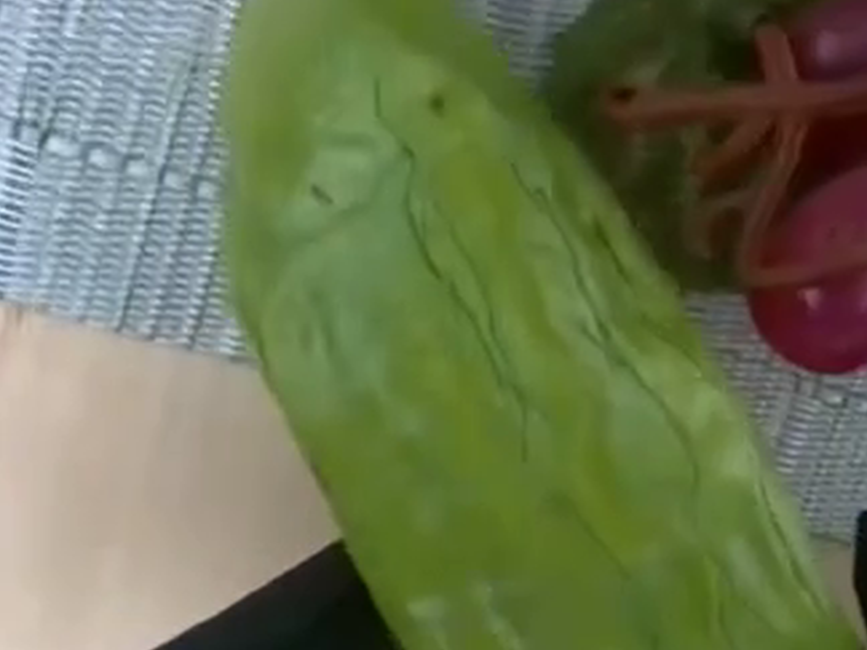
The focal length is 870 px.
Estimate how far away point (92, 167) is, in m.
0.096
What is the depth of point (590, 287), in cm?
7.3
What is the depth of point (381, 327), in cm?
7.2
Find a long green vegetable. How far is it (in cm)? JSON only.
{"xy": [517, 466], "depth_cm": 7.3}
